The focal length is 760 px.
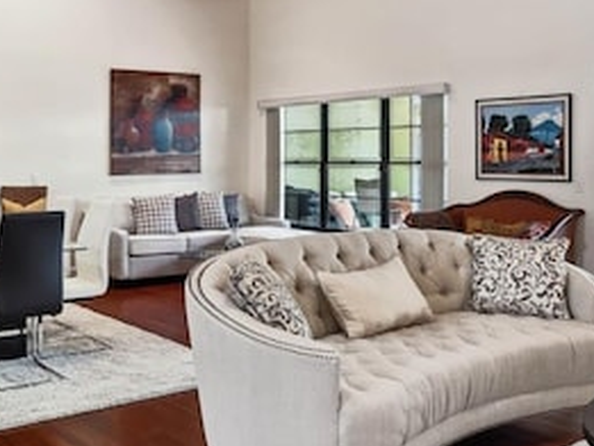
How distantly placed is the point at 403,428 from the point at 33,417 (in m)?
2.07

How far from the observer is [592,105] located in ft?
21.1

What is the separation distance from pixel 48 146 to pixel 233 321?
233 inches

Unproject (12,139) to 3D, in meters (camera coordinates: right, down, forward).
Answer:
(-3.00, -0.88, 7.82)

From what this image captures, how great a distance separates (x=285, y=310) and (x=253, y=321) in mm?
366

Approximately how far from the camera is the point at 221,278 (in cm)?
335

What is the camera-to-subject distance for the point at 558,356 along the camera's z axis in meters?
3.76

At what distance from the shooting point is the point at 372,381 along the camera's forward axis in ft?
9.93

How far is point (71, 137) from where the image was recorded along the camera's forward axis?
8259mm

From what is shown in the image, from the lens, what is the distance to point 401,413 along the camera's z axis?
2.94 m

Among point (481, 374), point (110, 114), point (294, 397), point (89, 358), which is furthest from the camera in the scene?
point (110, 114)

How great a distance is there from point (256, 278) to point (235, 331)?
1.70 ft

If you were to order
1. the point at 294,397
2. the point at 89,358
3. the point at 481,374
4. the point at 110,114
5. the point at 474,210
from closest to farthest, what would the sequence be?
1. the point at 294,397
2. the point at 481,374
3. the point at 89,358
4. the point at 474,210
5. the point at 110,114

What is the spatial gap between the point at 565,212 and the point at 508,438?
10.5 feet

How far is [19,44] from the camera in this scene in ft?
25.6

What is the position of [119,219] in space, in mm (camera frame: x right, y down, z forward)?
(-1994, -46, 8426)

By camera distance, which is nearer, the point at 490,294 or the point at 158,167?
the point at 490,294

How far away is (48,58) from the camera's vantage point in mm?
8027

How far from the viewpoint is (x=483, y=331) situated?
12.5 feet

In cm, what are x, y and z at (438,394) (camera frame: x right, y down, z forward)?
(57, 69, 321)

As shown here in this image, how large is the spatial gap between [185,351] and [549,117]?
148 inches

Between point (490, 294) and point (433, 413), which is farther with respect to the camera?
point (490, 294)

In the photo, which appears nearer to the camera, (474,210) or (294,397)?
(294,397)
